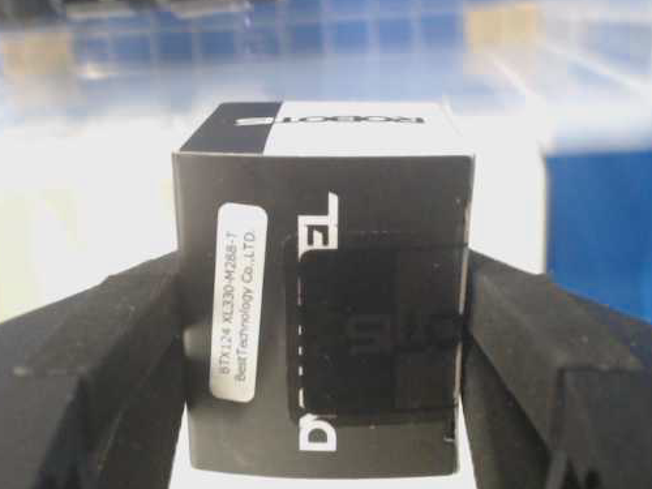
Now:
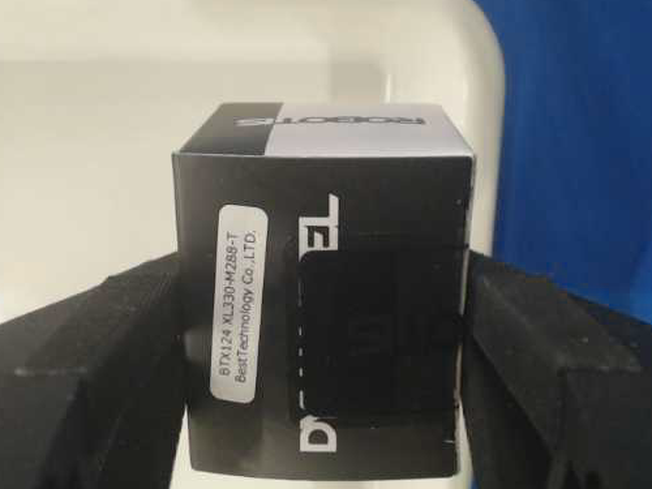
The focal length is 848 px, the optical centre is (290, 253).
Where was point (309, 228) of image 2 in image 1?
moved
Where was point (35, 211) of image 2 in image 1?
hidden
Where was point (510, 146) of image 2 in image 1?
[551, 180]
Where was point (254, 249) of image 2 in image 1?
moved
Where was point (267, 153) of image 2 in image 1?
moved
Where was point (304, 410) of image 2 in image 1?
moved
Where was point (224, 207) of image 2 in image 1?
moved
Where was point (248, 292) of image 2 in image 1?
moved
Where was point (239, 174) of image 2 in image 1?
moved
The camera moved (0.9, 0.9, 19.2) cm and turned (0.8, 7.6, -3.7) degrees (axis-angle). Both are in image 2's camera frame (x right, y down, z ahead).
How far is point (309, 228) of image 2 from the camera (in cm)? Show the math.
In image 1: it moved, so can't triangulate
Depth ~ 13.2 cm
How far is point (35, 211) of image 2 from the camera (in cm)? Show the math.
In image 1: hidden, so can't triangulate
Depth ~ 26.4 cm
